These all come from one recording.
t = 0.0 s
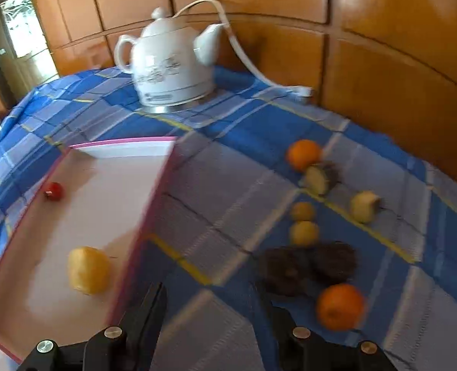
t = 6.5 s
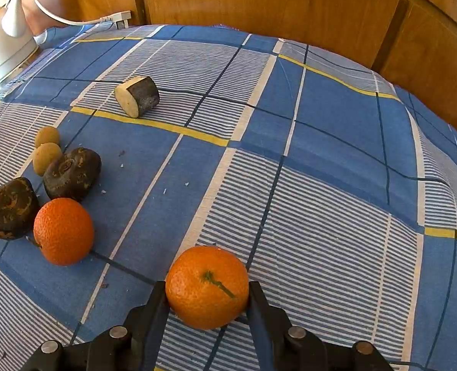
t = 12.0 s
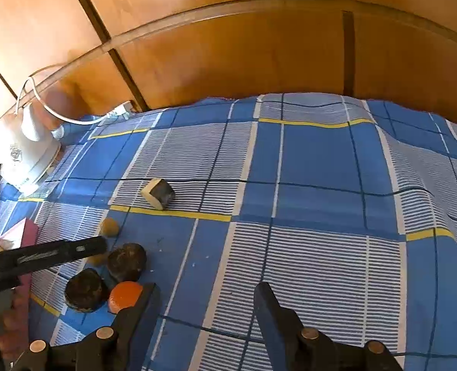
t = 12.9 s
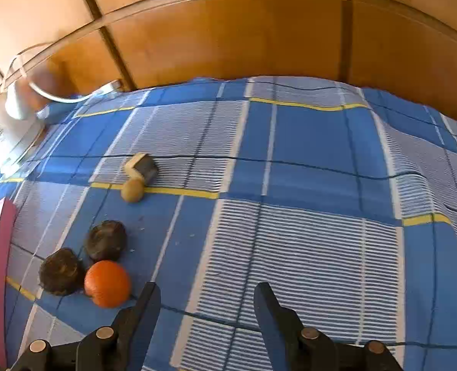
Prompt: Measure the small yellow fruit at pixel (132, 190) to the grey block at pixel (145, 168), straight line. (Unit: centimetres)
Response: ~2.6 cm

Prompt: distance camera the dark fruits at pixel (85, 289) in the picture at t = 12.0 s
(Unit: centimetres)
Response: ~18.4 cm

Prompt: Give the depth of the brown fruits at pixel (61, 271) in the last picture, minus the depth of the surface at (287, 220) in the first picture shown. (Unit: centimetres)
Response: -7.7 cm

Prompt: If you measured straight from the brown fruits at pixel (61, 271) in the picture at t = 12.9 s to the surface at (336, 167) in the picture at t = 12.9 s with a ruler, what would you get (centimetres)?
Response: ~28.6 cm

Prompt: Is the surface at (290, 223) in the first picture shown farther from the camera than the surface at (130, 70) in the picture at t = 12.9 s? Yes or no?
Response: no

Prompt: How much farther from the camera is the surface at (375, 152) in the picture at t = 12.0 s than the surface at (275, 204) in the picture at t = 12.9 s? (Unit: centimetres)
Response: 3.1 cm

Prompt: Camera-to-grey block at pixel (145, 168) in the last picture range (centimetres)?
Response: ~22.7 cm

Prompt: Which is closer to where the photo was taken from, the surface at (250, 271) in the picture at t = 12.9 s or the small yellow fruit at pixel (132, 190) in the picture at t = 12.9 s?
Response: the surface at (250, 271) in the picture at t = 12.9 s

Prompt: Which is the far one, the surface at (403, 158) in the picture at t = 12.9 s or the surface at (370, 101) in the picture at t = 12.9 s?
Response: the surface at (370, 101) in the picture at t = 12.9 s

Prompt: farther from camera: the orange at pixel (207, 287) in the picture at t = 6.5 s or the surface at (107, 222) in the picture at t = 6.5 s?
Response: the surface at (107, 222) in the picture at t = 6.5 s

